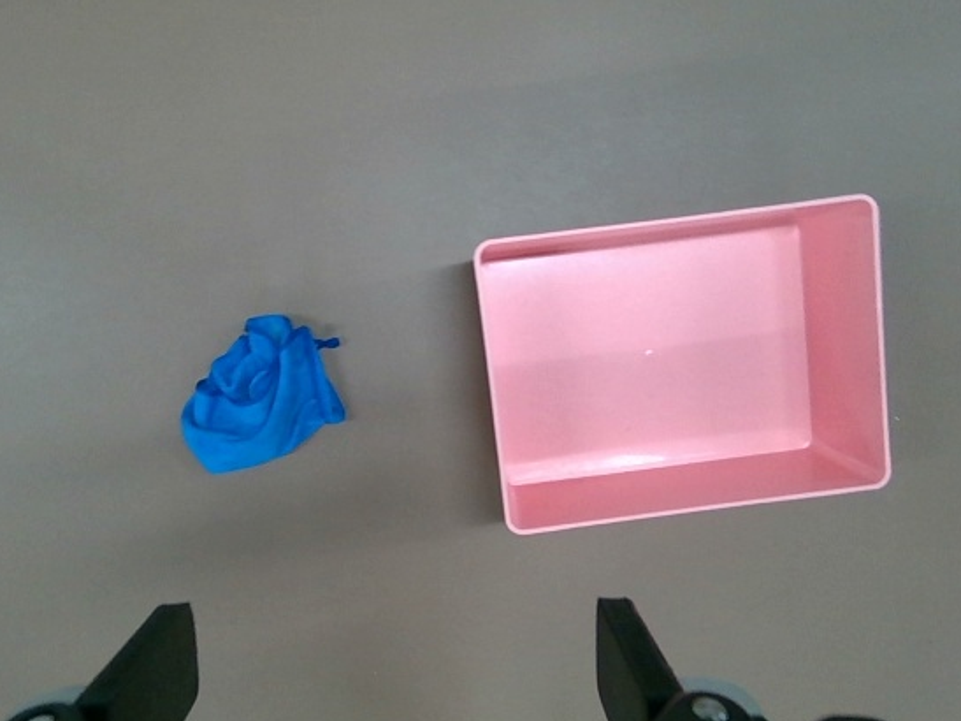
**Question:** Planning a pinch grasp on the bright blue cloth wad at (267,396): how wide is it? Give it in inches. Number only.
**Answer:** 4.4

